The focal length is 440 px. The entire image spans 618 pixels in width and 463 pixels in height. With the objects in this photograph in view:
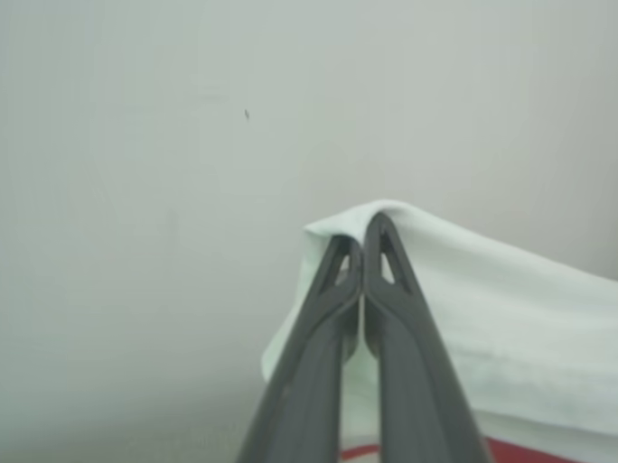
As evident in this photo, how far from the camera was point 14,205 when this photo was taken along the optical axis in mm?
444

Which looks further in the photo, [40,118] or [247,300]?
[247,300]

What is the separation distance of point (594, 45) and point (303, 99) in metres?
0.395

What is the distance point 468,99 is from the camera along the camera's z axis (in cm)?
50.4

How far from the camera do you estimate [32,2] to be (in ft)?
1.258

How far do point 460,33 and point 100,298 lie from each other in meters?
0.491

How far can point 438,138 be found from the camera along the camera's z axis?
20.25 inches

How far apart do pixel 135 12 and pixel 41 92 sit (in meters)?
0.113

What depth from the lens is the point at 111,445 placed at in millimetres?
377

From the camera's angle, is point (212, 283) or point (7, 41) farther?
point (212, 283)

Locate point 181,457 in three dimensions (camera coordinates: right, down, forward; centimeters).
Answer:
(-9.6, 17.1, 36.1)

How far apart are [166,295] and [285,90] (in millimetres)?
258

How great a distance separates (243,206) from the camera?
0.493m

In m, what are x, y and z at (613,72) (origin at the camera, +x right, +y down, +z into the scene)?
(0.414, -0.214, 0.538)

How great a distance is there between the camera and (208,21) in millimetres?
416

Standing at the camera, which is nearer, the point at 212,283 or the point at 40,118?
the point at 40,118

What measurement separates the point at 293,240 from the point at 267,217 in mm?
41

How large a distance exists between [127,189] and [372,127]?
0.872 feet

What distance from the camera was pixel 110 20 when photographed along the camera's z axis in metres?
0.401

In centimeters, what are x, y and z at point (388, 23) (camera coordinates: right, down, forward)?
(8.5, -22.5, 45.0)

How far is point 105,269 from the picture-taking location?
0.486 m
